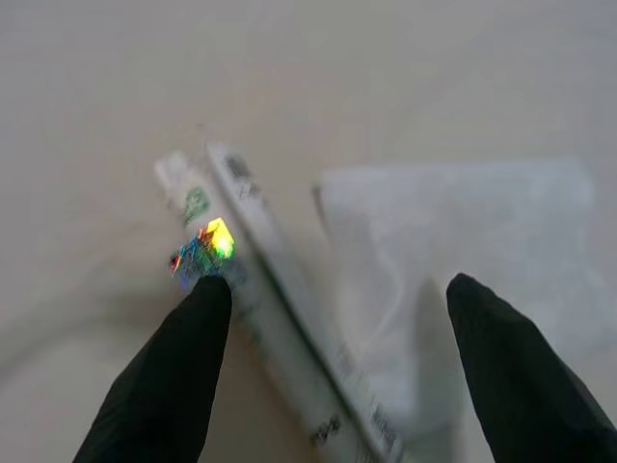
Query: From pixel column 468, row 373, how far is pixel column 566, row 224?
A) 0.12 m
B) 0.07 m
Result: B)
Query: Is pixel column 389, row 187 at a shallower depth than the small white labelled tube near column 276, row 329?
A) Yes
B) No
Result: B)
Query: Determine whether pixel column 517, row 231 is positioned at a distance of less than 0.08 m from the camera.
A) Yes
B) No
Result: B)
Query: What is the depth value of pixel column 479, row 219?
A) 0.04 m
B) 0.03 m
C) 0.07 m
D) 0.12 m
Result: D)
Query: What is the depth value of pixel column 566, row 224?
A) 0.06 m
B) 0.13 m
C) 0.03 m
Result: B)
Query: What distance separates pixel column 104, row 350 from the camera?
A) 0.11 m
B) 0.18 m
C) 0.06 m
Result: A)
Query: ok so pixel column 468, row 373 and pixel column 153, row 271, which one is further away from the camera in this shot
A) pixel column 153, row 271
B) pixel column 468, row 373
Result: A)
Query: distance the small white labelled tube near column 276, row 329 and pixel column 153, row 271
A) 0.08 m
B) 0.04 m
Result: B)
